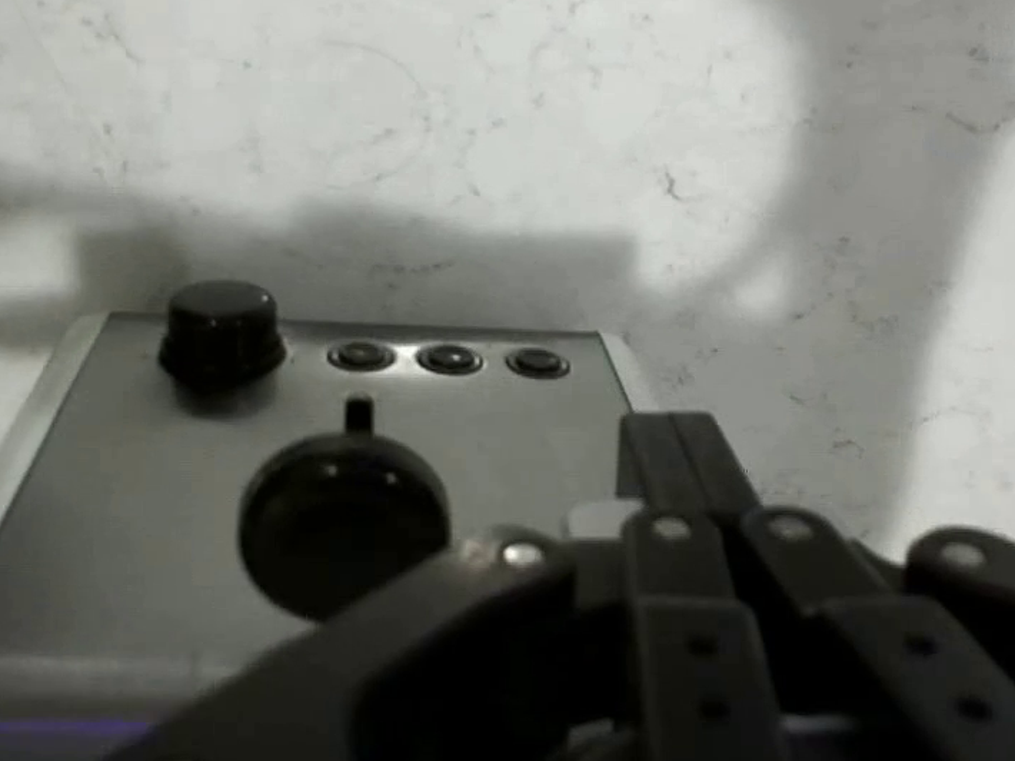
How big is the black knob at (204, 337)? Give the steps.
Physical size ≈ 2.6 cm
Endpoints: (162, 345), (276, 324)
Size in pixels = √((276 - 162)² + (345 - 324)²) = 116 px
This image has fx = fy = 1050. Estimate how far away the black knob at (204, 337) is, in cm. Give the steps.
Distance from the camera = focal length × physical size / size in pixels = 1050 × 2.6 / 116 = 23.5 cm
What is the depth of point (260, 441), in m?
0.225
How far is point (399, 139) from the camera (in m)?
0.281
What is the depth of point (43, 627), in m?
0.172
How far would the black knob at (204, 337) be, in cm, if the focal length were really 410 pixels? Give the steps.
Distance from the camera = focal length × physical size / size in pixels = 410 × 2.6 / 116 = 9.2 cm
